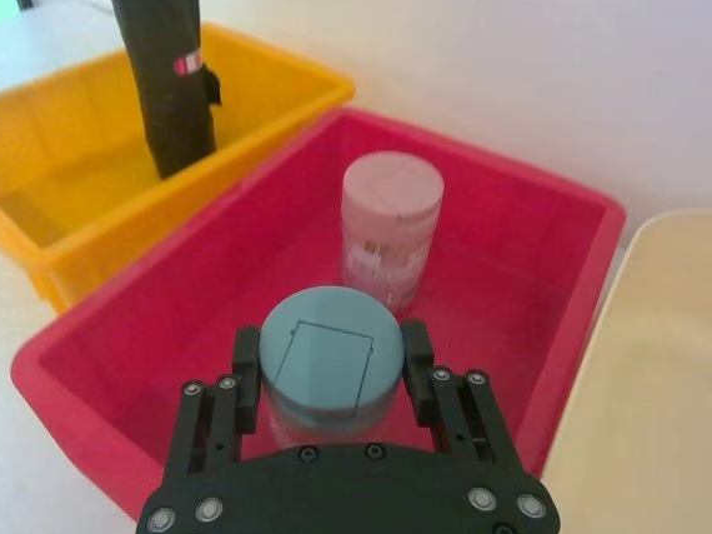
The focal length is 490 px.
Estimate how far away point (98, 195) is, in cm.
35.4
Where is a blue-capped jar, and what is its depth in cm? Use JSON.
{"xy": [327, 357], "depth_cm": 16.8}
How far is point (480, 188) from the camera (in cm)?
28.1
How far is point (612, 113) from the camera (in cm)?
29.6
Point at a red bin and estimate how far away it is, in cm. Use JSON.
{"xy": [512, 314], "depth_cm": 27.9}
